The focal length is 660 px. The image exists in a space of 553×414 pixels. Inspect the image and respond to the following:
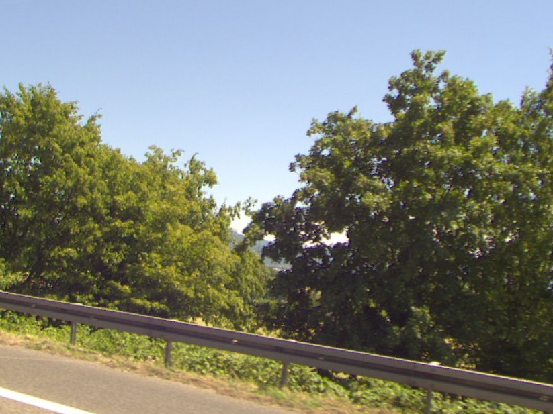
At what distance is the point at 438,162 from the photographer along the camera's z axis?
526 inches

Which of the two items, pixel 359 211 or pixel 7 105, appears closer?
pixel 359 211

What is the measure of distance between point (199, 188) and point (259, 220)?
7.12 meters

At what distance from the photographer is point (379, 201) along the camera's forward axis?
44.0ft

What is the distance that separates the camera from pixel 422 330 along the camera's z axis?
12962mm

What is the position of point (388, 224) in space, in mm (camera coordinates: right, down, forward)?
(2252, 365, 14252)

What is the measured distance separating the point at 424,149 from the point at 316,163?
7.90 feet

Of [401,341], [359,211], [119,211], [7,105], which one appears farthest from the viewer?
[119,211]

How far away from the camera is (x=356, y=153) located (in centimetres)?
1486

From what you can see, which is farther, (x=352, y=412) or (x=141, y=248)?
(x=141, y=248)

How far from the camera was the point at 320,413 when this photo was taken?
8.27 metres

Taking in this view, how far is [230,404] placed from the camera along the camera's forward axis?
321 inches

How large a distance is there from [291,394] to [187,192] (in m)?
12.9

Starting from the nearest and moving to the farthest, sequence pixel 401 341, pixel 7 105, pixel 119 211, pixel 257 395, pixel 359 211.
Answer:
pixel 257 395 < pixel 401 341 < pixel 359 211 < pixel 7 105 < pixel 119 211

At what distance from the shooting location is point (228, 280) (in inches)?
763

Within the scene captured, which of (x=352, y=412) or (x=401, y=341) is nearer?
(x=352, y=412)

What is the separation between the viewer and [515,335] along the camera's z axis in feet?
44.2

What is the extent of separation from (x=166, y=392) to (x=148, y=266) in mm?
9612

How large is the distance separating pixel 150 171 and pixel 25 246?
417 cm

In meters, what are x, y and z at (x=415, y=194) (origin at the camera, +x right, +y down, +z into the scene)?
(2.62, -0.21, 13.38)

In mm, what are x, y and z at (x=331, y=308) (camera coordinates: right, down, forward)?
(1062, 1946, 13347)

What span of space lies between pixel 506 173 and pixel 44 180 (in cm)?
1135

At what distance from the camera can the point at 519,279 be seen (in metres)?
14.9
